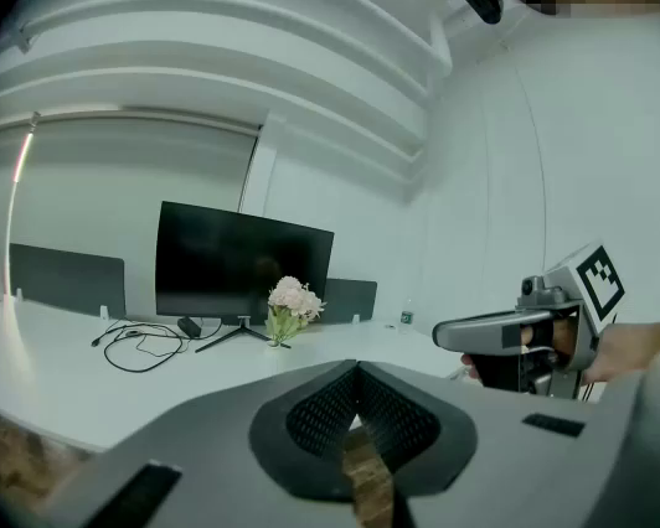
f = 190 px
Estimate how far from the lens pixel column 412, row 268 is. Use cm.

117.0

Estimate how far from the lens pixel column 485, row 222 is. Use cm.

78.9

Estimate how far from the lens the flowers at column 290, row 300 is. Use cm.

41.5

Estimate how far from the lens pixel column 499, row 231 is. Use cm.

72.3

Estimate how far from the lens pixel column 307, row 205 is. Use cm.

92.3

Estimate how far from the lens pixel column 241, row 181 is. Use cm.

92.8

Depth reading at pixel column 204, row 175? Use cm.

84.3

